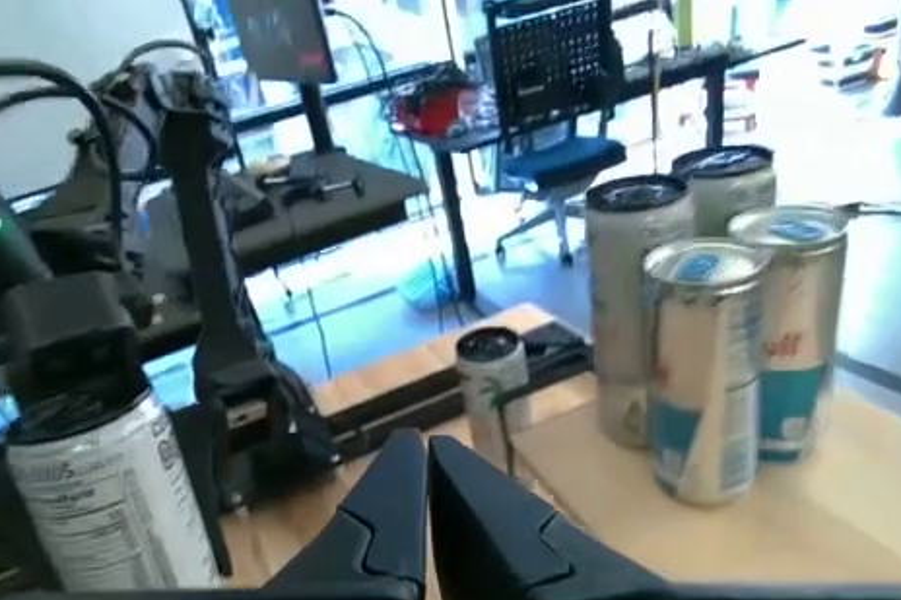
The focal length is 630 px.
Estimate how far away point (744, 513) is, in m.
0.329
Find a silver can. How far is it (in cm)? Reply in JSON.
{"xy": [797, 232], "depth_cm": 30.4}
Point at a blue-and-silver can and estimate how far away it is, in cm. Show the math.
Pixel: (727, 173)
Edge pixels: (694, 199), (771, 167)
Size in pixels = sqrt((771 - 694)^2 + (199 - 167)^2) = 83 px
True size ≈ 4.2 cm
Depth = focal length * true size / size in pixels = 630 * 4.2 / 83 = 31.9 cm
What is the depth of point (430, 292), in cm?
299.6
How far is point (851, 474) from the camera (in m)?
0.335
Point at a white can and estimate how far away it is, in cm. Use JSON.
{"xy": [101, 480], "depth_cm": 22.4}
